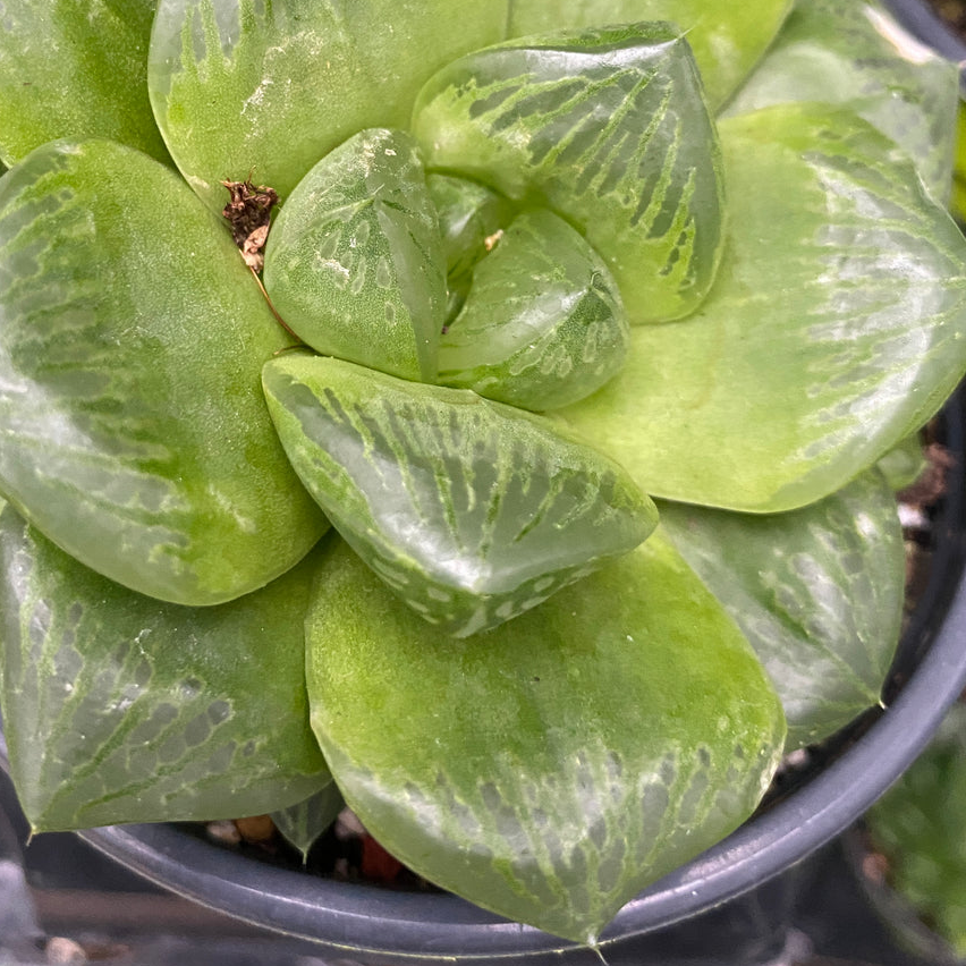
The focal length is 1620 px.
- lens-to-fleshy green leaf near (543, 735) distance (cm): 12.4
